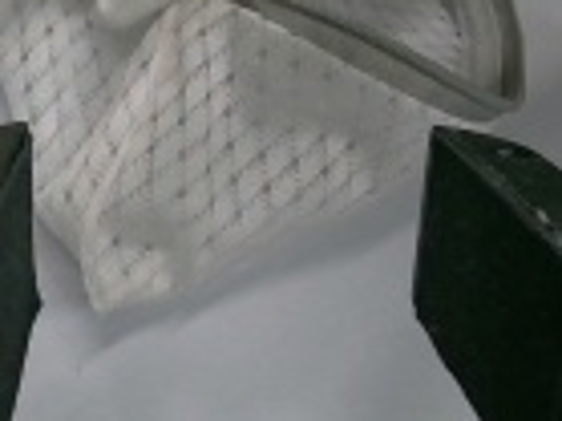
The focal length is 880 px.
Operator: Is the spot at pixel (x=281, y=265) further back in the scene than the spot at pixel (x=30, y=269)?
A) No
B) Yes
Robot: B
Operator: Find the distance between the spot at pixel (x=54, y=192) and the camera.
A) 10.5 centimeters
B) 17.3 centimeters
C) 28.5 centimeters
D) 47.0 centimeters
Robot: B
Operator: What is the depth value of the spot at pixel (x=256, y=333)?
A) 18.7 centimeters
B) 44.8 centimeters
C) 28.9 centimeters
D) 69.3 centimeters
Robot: A
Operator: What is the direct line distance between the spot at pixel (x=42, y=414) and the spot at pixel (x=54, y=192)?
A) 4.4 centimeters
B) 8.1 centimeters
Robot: A
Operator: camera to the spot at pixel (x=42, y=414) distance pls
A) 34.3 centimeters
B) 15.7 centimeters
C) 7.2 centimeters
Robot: B
